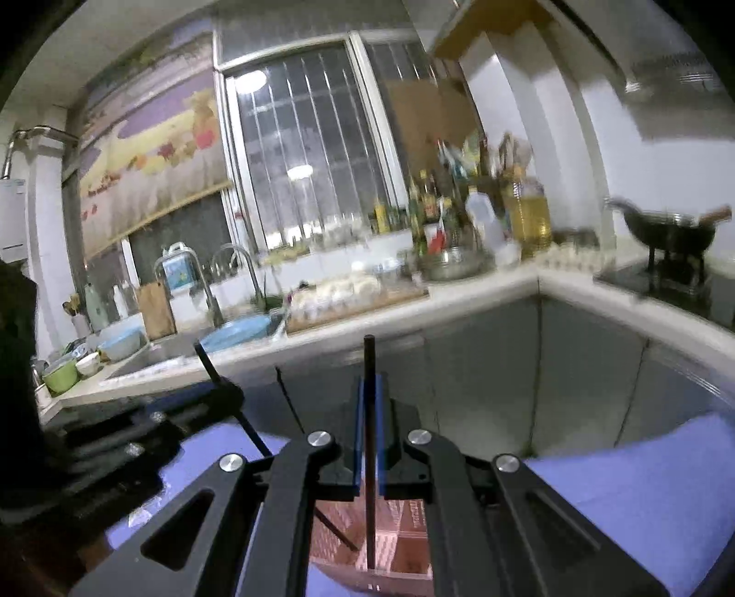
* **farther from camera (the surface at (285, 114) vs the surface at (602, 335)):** the surface at (285, 114)
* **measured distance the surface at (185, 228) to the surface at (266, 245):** 43.1 cm
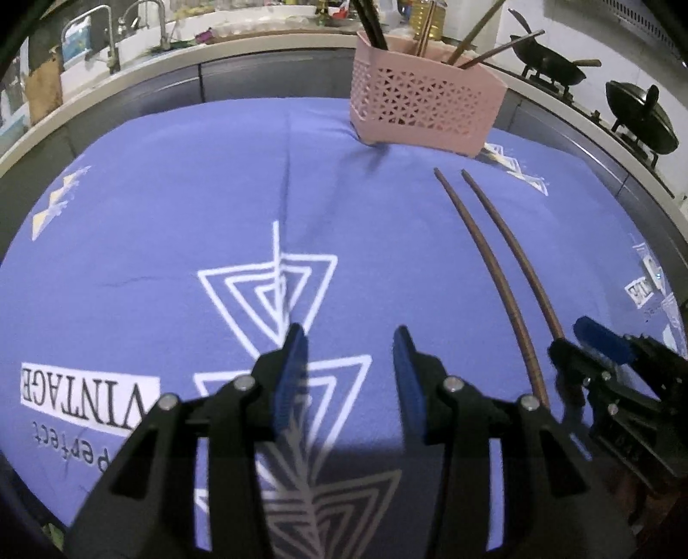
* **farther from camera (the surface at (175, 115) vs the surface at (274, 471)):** the surface at (175, 115)
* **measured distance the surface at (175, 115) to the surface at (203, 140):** 17.7 cm
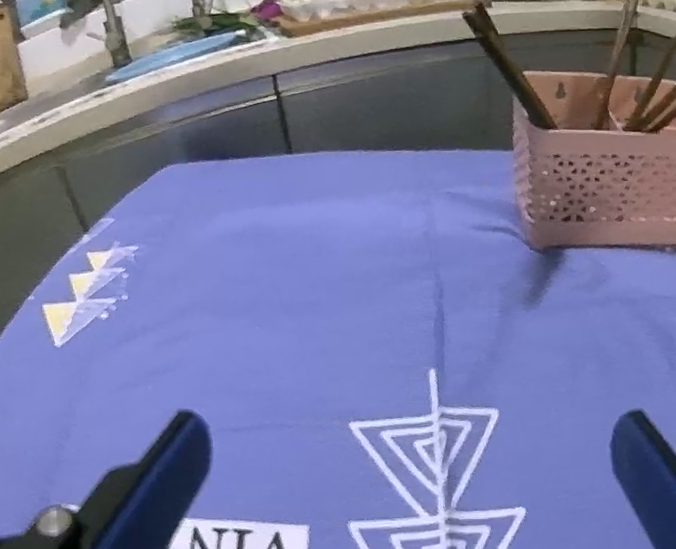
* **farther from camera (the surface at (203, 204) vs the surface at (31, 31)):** the surface at (31, 31)
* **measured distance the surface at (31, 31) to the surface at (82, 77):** 23.0 cm
